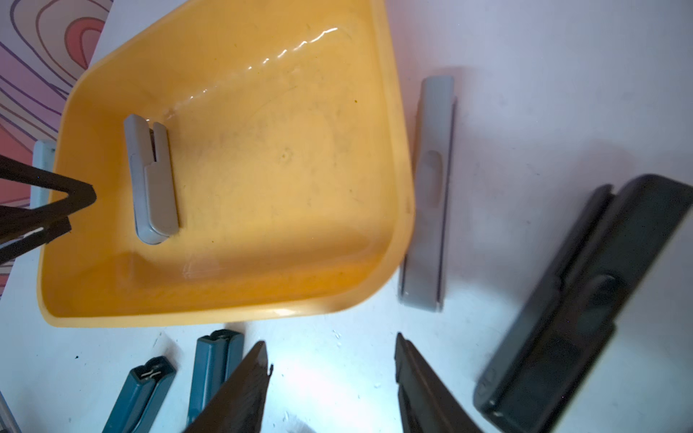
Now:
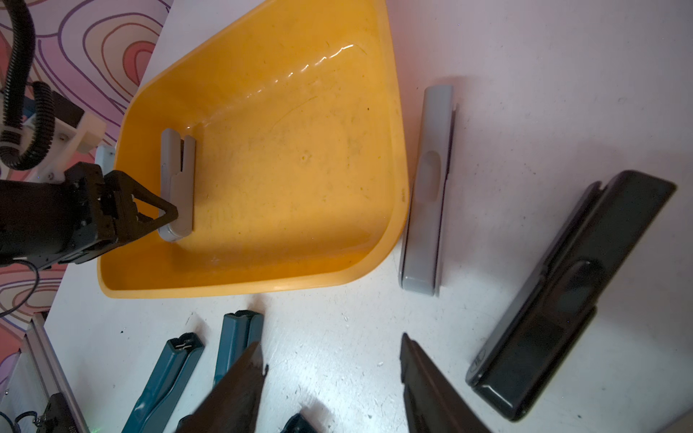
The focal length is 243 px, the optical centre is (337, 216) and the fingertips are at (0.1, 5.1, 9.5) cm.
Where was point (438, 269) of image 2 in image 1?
[442, 283]
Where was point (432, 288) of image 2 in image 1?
[435, 303]
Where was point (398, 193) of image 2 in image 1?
[402, 203]
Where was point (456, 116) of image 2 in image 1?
[455, 111]
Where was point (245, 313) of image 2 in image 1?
[222, 334]
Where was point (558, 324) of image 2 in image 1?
[575, 344]
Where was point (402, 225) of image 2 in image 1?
[409, 241]
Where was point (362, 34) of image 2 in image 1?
[346, 16]
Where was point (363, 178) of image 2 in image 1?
[352, 179]
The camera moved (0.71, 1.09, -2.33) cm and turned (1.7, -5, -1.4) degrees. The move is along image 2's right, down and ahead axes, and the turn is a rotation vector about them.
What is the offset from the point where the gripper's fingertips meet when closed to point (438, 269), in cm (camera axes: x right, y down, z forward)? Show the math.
Match in image 1: (442, 283)
Lens distortion: small
Corrected for the turn = (442, 283) rotated by (-1.7, 5, 1.4) degrees = (467, 297)
Disparity in x = 467 - 438 = 29 px
Pixels from centre = 467 - 337 = 130 px
Depth = (focal length * move right - pixels from centre * move ahead) / disparity = (243 * 0.71 - 130 * (-2.33)) / 29 = (172.53 - (-302.9)) / 29 = 475.43 / 29 = 16.4 cm
Right of the camera: about 6.8 cm
Down from the camera: about 3.4 cm
Offset = (right, down, depth) - fingertips = (6.8, 3.4, 16.4) - (0.1, 5.1, 9.5) = (6.7, -1.7, 6.9) cm
Between the fingers? no
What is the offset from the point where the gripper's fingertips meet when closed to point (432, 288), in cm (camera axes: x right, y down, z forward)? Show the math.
Match in image 1: (435, 303)
Lens distortion: small
Corrected for the turn = (435, 303) rotated by (-1.7, 5, 1.4) degrees = (460, 318)
Disparity in y = 318 - 288 = 30 px
Pixels from centre = 318 - 216 = 102 px
Depth = (focal length * move down - pixels from centre * move ahead) / disparity = (243 * 1.09 - 102 * (-2.33)) / 30 = (264.87 - (-237.66)) / 30 = 502.53 / 30 = 16.8 cm
Right of the camera: about 6.6 cm
Down from the camera: about 4.7 cm
Offset = (right, down, depth) - fingertips = (6.6, 4.7, 16.8) - (0.1, 5.1, 9.5) = (6.5, -0.4, 7.3) cm
Between the fingers? no
